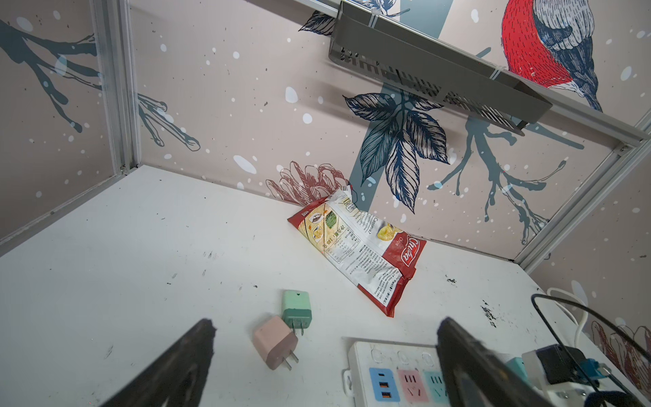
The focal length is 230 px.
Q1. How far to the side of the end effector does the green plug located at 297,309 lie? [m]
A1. left by 0.037

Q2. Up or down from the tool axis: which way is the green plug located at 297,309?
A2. down

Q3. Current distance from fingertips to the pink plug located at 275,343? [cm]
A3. 23.8

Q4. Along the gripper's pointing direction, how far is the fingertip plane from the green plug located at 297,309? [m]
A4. 0.172

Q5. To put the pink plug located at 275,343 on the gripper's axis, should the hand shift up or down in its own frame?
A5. down

